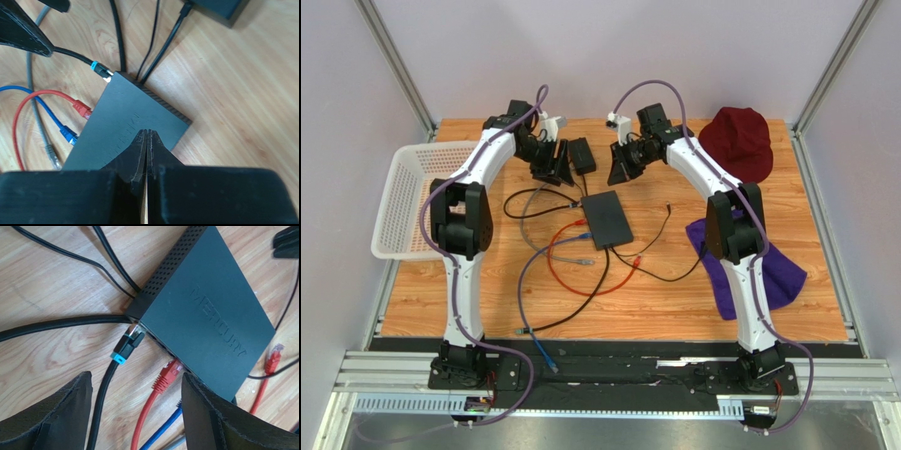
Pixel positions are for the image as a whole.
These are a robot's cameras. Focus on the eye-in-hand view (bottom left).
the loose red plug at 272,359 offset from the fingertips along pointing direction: 5.3 inches
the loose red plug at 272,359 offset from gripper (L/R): 6.8 inches right
